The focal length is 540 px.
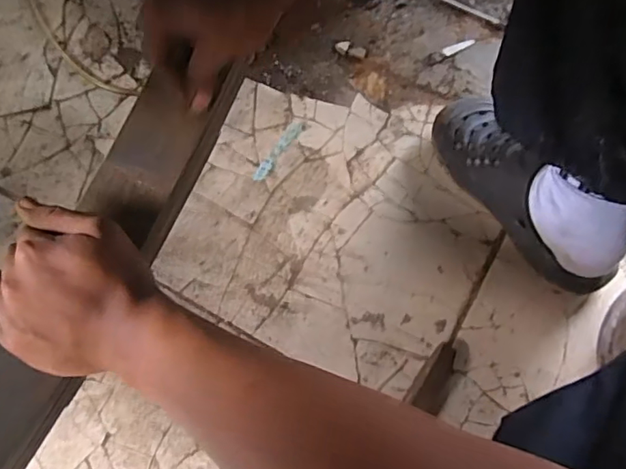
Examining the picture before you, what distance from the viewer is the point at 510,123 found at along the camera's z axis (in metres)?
0.547

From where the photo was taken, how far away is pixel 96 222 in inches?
13.45

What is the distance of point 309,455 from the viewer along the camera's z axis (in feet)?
0.706

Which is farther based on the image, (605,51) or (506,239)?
(506,239)

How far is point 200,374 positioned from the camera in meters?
0.277

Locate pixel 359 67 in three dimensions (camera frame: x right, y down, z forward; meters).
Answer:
(0.061, -0.226, 0.747)

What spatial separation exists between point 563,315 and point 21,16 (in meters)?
0.785

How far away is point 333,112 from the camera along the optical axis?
721 mm

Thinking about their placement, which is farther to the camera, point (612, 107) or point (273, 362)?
point (612, 107)

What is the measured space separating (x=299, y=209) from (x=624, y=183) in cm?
33.9

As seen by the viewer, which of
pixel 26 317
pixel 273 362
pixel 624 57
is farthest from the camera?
pixel 624 57

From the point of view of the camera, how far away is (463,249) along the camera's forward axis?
0.654m

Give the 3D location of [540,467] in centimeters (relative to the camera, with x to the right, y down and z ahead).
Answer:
(8.6, 8.9, 20.9)

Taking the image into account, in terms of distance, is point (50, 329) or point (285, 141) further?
point (285, 141)

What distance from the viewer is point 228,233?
658 millimetres

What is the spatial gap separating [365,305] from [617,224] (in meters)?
0.265

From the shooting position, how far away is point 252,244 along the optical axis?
0.656m

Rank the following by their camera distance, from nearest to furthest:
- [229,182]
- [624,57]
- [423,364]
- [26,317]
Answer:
[26,317]
[624,57]
[423,364]
[229,182]

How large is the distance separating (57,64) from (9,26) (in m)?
0.088

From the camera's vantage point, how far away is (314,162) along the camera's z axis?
2.252ft

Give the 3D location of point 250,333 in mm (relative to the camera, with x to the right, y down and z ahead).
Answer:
(-74, 116, 621)

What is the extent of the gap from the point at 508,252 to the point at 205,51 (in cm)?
43.9

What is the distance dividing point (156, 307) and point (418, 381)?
363 mm
